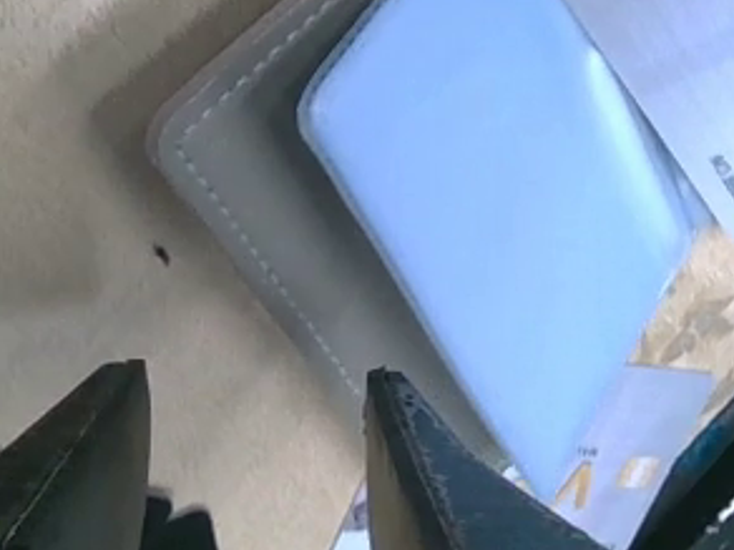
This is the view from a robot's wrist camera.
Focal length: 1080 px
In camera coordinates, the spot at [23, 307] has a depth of 15.6 centimetres.
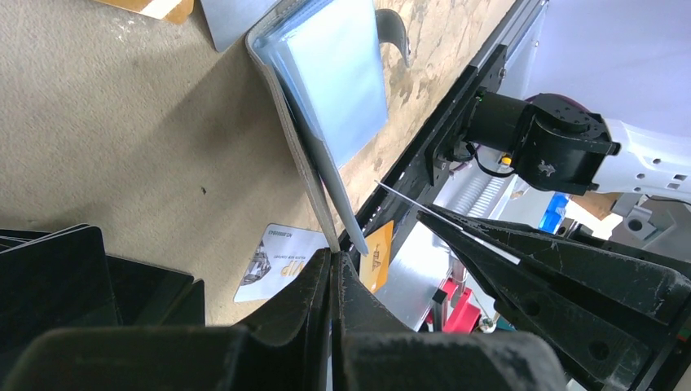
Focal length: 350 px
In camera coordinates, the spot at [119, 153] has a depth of 12.5 centimetres.
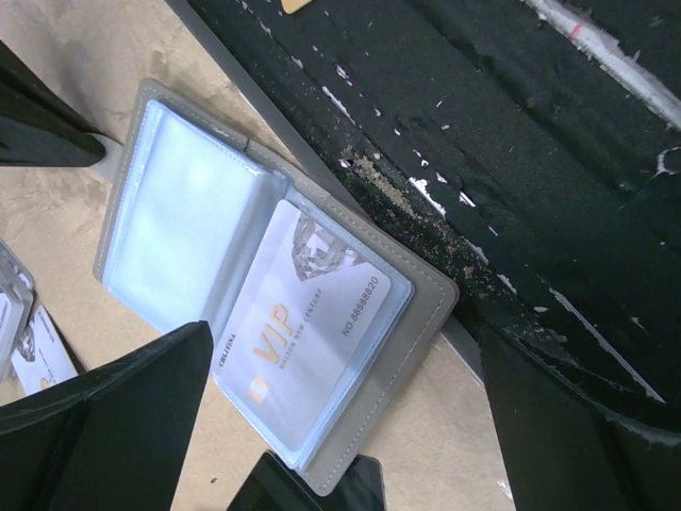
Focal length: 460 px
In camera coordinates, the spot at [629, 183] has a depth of 11.4 centimetres.
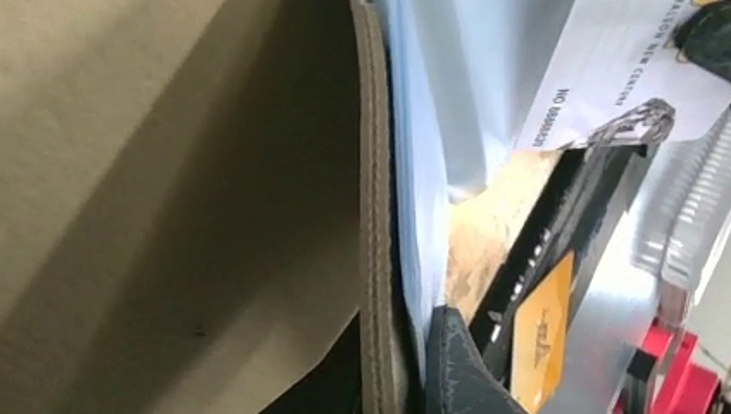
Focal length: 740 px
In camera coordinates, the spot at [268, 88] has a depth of 12.5 centimetres.
